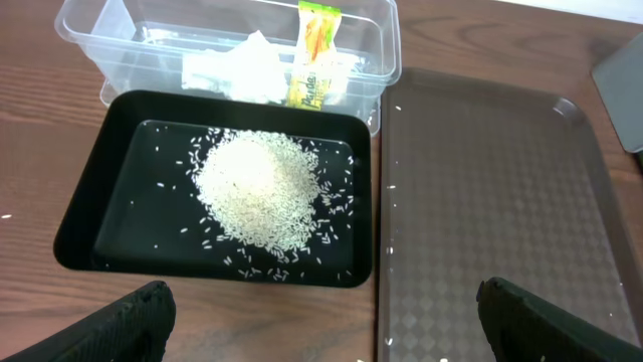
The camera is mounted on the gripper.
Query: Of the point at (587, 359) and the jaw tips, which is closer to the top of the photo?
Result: The jaw tips.
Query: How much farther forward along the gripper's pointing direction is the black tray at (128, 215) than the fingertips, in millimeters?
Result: About 204 mm.
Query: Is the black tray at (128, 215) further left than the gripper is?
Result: Yes.
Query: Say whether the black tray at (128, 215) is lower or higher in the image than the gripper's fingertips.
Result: Higher.
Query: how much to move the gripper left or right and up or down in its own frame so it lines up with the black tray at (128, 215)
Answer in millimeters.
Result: 195 mm to the left / 100 mm down.
